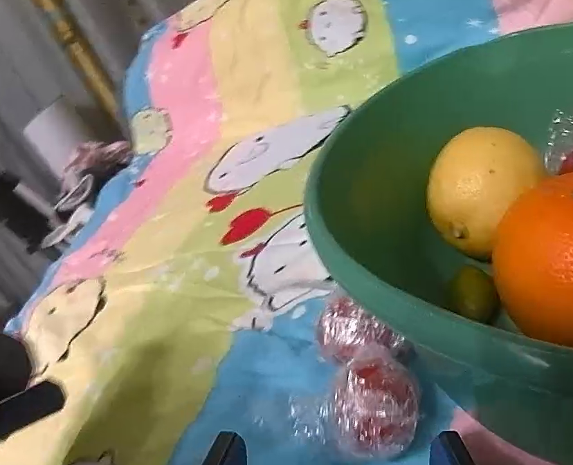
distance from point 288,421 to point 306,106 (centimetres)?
41.9 centimetres
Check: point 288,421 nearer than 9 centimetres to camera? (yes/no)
no
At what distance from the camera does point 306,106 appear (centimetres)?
50.6 centimetres
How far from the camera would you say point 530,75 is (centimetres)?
17.6 centimetres
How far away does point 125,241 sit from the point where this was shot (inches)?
17.5 inches
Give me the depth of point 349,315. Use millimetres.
149 millimetres
